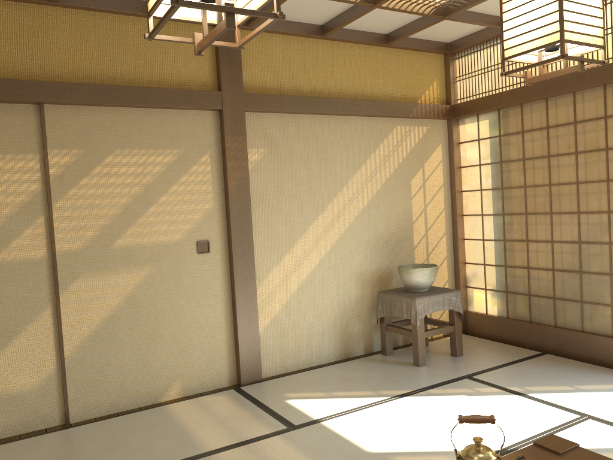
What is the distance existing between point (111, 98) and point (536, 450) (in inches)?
133

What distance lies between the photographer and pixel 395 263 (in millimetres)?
5184

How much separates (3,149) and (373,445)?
3.04 m

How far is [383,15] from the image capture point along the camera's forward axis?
4.52 meters

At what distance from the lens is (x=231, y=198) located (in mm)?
4244

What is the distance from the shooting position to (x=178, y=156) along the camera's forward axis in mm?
4107

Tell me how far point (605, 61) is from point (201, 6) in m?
1.33

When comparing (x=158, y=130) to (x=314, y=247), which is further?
(x=314, y=247)

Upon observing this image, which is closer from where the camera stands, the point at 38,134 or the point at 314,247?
the point at 38,134

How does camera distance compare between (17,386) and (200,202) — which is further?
(200,202)

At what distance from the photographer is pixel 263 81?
4.46m

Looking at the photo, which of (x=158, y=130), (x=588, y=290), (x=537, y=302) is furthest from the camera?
(x=537, y=302)

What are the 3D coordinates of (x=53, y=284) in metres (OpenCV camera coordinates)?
(-1.76, 0.38, 3.69)

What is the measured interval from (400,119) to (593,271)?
2.19 metres

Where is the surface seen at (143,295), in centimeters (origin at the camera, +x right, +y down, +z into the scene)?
(-122, 49, 398)

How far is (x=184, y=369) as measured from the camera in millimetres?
4142

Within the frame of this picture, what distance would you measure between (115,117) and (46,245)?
1.04m

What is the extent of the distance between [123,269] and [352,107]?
2.43 metres

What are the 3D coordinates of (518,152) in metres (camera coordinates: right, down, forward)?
(1.96, -0.72, 4.90)

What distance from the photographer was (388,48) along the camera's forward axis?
5117 mm

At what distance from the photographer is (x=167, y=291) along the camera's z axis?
4070 millimetres

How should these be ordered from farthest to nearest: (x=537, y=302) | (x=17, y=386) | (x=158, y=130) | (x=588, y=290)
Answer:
(x=537, y=302)
(x=588, y=290)
(x=158, y=130)
(x=17, y=386)

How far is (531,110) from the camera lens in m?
4.75
